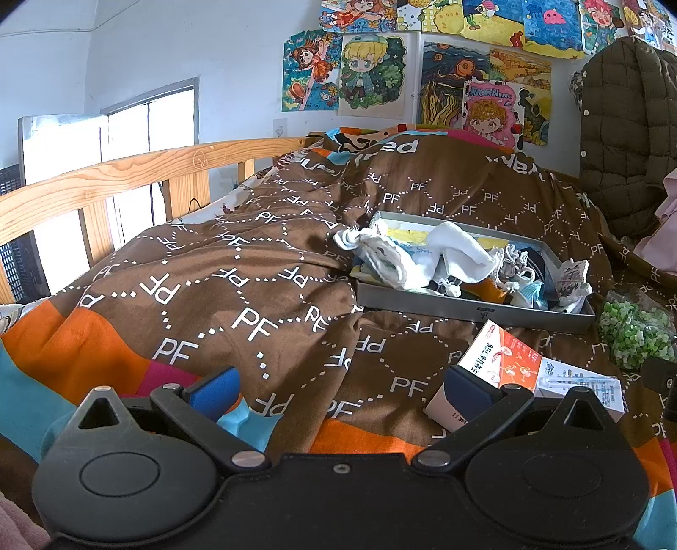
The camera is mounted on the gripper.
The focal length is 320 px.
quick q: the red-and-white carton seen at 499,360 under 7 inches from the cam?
Nope

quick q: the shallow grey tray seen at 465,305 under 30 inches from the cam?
Yep

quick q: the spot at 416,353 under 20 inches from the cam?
Yep

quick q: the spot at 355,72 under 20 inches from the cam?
Nope

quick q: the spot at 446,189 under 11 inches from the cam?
Nope

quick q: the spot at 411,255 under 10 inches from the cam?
Nope

